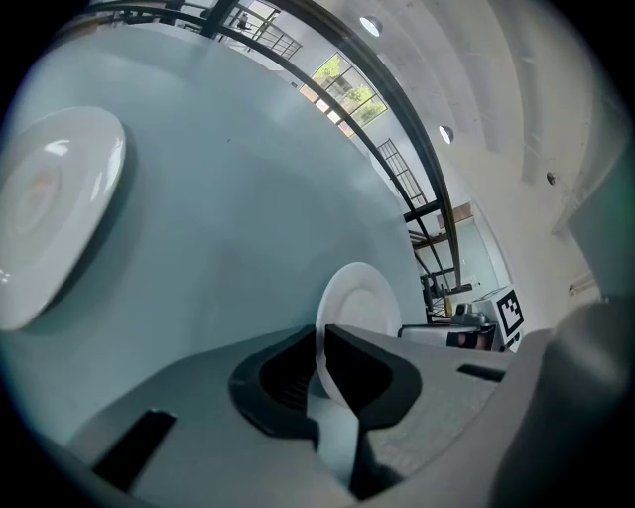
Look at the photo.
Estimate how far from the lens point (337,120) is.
About 595 cm.
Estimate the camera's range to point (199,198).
About 9 cm.
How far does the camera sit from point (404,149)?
About 540 cm.
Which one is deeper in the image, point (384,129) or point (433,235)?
Point (384,129).
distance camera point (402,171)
About 509 cm.
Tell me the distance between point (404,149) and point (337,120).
About 349 cm.
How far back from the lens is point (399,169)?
About 530 cm.
